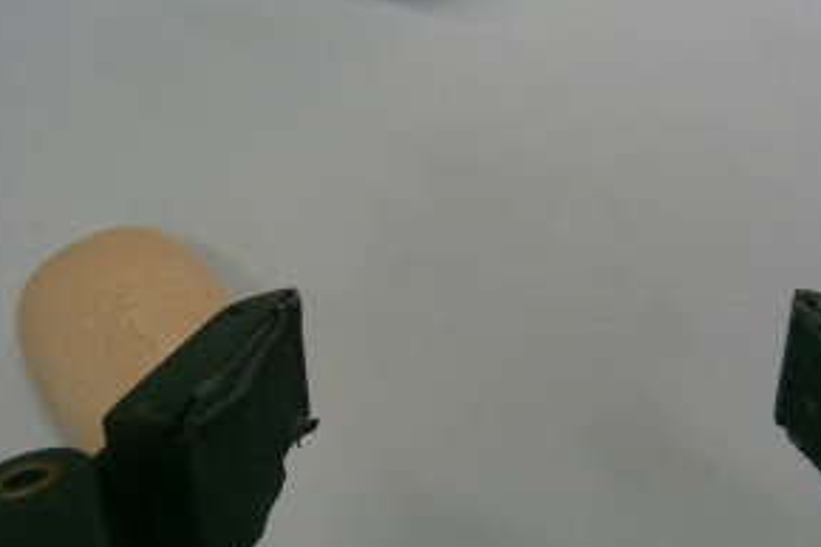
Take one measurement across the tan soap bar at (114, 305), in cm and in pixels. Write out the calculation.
True span ≈ 5.9 cm
Endpoints: (39, 391), (174, 238)
Span in pixels = √((174 − 39)² + (391 − 238)²) = 204 px
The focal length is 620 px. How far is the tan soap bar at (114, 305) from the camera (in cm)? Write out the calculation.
Distance = focal length × true span ÷ span in pixels = 620 × 5.9 ÷ 204 = 17.9 cm
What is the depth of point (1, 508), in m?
0.058
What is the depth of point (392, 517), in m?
0.182
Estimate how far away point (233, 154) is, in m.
0.250
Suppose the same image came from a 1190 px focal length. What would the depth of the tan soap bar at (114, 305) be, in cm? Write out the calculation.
Distance = focal length × true span ÷ span in pixels = 1190 × 5.9 ÷ 204 = 34.4 cm
